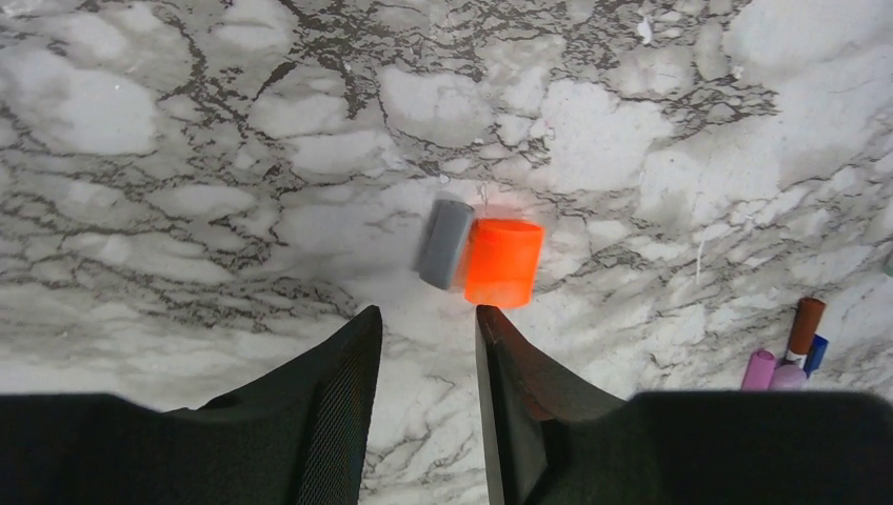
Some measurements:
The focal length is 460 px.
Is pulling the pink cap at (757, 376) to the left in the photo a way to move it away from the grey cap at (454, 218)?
no
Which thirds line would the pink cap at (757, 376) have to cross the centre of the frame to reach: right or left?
left
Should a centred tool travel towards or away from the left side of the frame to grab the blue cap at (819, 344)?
away from
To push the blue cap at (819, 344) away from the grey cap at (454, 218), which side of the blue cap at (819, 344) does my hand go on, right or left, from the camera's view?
left
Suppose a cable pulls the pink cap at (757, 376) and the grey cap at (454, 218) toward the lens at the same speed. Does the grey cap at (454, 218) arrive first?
yes
